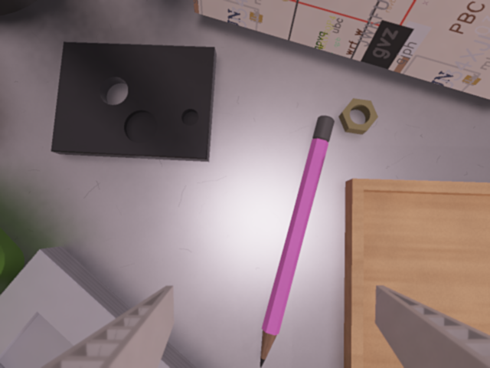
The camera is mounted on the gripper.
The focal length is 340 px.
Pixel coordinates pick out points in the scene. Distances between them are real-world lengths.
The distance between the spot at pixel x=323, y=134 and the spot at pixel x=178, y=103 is 77mm.
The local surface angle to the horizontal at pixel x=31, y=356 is 0°.
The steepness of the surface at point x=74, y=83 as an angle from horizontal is 0°.
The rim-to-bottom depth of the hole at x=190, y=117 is 5mm.
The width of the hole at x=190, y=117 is 9mm.
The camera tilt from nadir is 6°.
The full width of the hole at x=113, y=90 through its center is 15mm.
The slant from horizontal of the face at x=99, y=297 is 90°.
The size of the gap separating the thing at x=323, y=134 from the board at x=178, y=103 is 50mm.
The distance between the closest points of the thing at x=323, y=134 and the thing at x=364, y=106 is 4mm.
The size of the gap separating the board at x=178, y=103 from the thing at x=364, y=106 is 68mm.
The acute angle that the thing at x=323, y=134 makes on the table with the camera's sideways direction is 74°.
